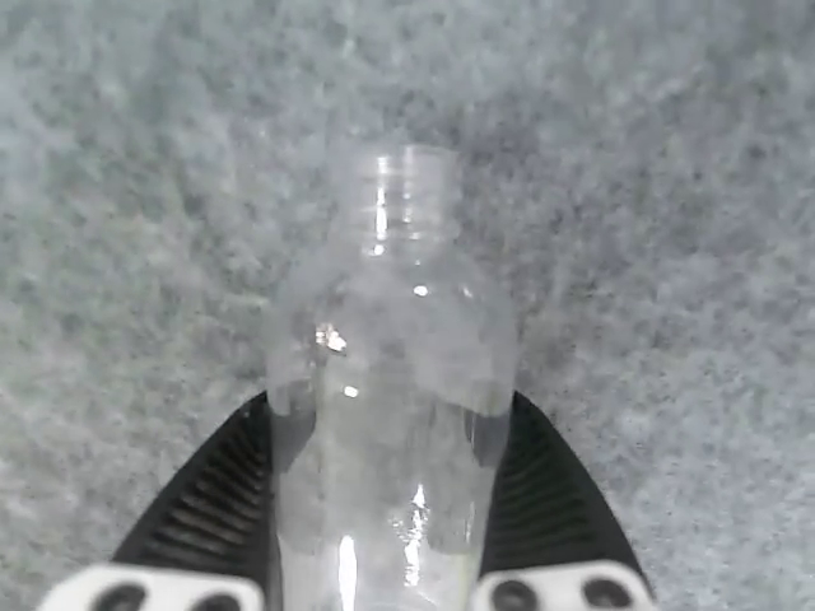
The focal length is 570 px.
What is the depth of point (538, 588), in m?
0.077
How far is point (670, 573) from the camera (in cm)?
15.1
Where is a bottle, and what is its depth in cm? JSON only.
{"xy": [391, 355], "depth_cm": 11.3}
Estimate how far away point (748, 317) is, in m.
0.124
